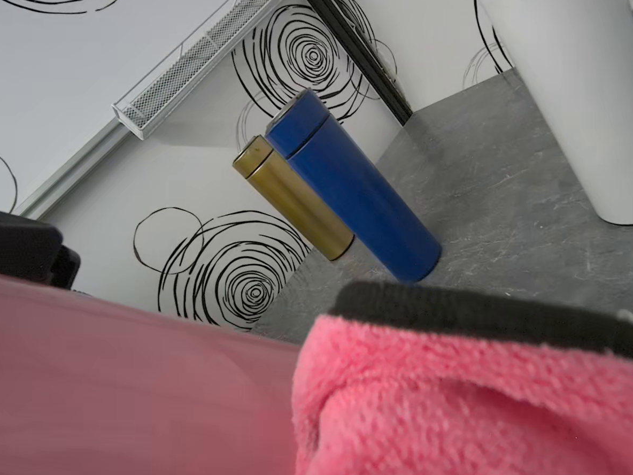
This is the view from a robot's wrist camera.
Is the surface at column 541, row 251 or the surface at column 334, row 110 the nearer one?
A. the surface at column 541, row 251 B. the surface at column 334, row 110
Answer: A. the surface at column 541, row 251
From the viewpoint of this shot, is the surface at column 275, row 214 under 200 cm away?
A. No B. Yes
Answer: B. Yes
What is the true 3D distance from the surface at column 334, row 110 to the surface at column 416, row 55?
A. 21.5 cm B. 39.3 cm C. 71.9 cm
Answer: A. 21.5 cm
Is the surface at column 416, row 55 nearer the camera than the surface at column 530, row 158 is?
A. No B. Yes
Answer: A. No
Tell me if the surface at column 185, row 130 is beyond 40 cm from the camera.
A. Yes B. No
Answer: A. Yes
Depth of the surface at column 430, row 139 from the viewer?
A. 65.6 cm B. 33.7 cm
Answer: A. 65.6 cm
